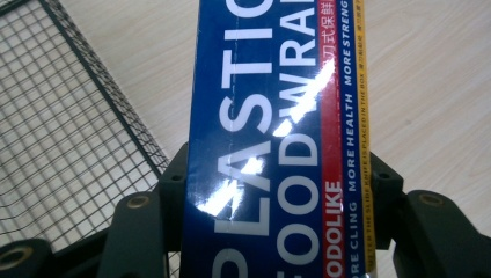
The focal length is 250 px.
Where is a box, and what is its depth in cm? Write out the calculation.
Position in the image: (272, 139)
Endpoints: (189, 139), (367, 139)
Span in pixels = 367 − 189 = 178 px
Physical span ≈ 5.2 cm
Distance from the camera = focal length × physical span ÷ span in pixels = 250 × 5.2 ÷ 178 = 7.3 cm
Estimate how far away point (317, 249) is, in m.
0.07
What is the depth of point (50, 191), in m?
0.25
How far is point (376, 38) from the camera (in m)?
0.29
